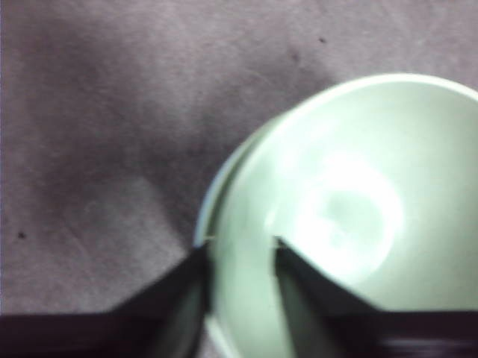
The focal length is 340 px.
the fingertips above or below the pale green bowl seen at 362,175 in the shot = Below
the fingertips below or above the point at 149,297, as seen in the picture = Above
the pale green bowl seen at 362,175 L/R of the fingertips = Right
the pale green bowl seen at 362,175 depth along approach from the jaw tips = 0.064 metres
